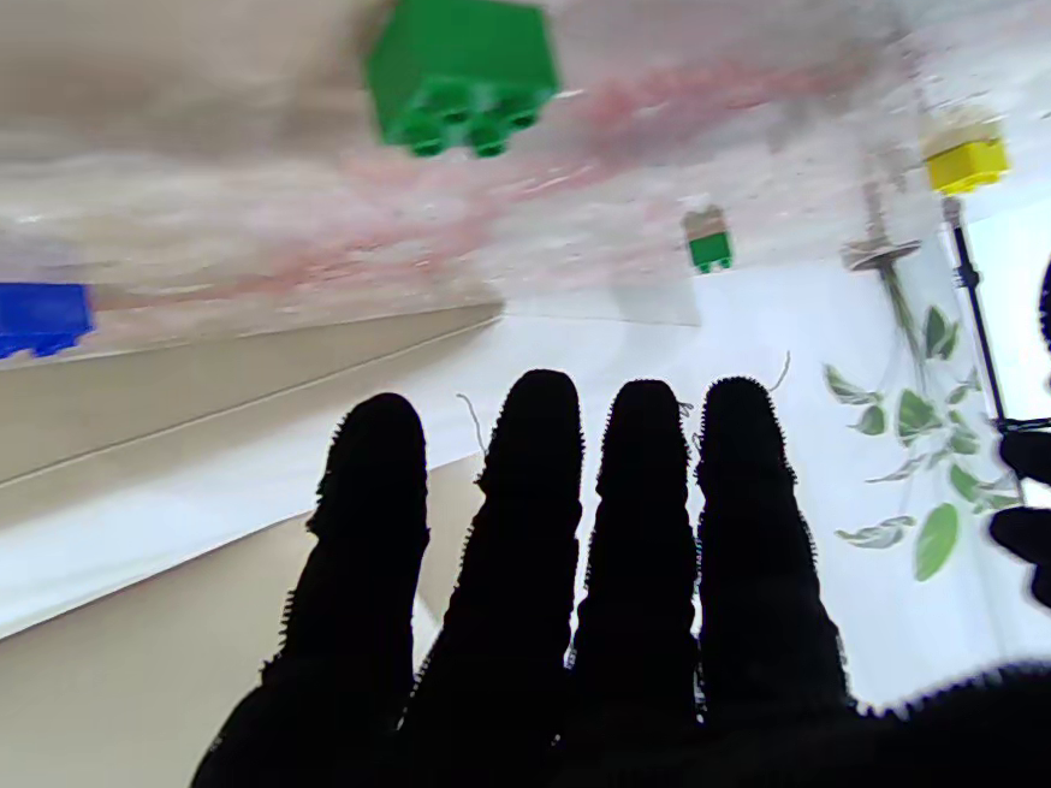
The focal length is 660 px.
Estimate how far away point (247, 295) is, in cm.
34.2
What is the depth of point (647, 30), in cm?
16.9
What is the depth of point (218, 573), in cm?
40.3
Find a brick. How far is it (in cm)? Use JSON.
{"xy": [459, 70], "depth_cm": 13.0}
